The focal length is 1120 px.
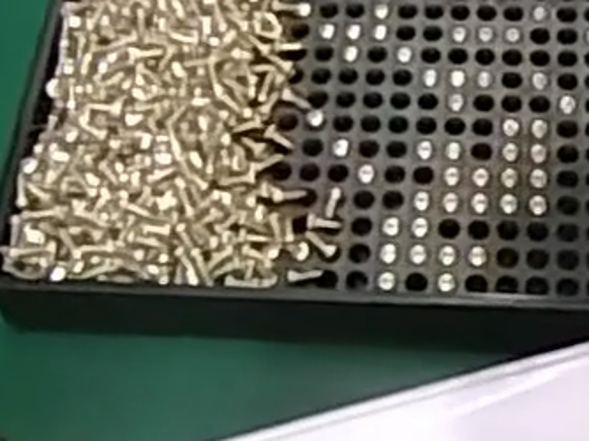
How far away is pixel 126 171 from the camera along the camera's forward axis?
0.238m

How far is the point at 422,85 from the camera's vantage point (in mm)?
244

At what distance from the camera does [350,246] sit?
0.755 feet

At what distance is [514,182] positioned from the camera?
231 mm

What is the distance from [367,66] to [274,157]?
31 millimetres

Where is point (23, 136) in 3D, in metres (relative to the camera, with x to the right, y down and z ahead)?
(-0.057, -0.018, 0.247)

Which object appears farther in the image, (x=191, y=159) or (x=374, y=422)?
(x=191, y=159)

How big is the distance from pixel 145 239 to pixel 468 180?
0.067 metres

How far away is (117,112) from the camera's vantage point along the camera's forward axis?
244mm

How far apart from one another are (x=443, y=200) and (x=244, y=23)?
0.204 ft

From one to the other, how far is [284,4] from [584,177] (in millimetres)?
80

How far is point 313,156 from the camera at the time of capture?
9.46 inches

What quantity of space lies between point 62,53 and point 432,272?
9.6cm

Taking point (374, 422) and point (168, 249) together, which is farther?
point (168, 249)

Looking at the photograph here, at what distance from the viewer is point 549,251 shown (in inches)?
8.78

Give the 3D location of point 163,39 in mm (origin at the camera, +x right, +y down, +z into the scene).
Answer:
(-29, -40, 253)

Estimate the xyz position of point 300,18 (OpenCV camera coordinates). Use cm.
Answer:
(0.1, -4.6, 25.7)

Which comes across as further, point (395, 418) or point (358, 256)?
point (358, 256)

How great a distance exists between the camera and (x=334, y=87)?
9.74 inches

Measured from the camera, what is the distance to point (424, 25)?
0.251 meters
